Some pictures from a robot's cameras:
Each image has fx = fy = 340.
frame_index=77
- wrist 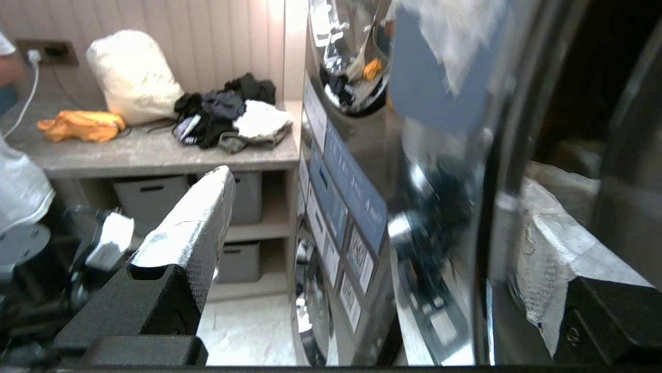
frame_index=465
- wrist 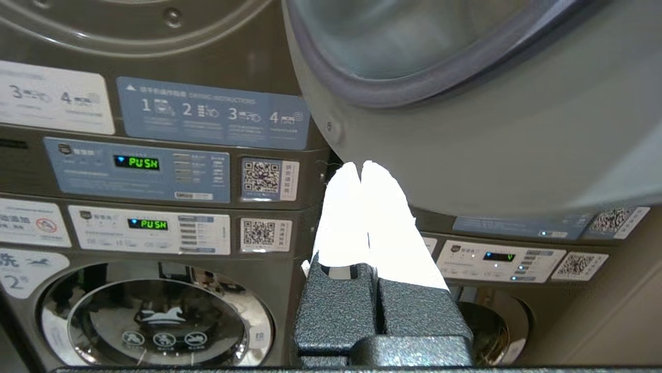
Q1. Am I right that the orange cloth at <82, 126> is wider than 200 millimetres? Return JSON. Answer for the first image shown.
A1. {"answer": false}

